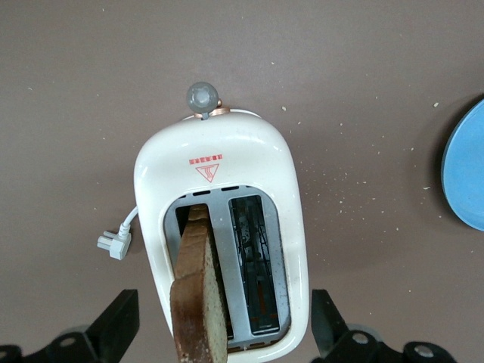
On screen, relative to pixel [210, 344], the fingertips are higher.
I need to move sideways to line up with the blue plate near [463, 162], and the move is 30.1 centimeters to the right.
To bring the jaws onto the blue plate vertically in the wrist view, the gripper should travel 7.1 centimeters up.
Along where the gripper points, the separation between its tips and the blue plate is 22.9 centimeters.
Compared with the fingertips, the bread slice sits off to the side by 1.8 centimeters to the left.
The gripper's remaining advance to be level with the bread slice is 1.0 centimeters.
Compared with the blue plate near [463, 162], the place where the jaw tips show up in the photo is lower.
